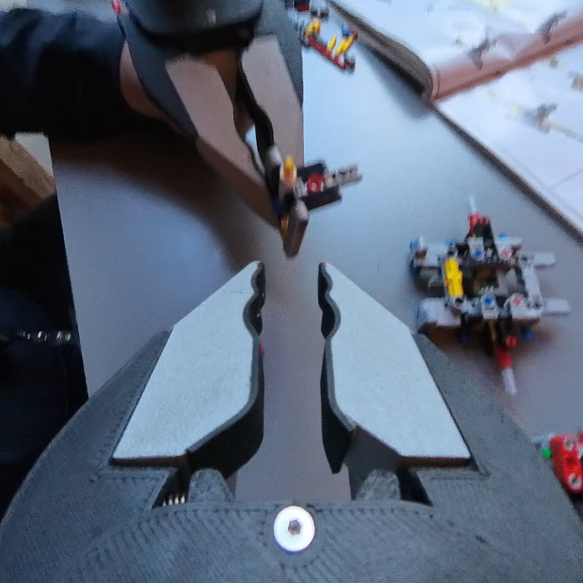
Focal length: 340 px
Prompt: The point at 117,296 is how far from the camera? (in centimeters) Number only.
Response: 23.5

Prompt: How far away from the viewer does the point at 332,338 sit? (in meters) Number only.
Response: 0.096

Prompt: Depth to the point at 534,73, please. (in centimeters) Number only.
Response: 30.8

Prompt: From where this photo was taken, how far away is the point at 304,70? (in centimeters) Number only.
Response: 33.5

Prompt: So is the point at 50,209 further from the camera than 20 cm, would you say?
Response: Yes

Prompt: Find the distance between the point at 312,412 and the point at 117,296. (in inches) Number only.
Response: 6.1

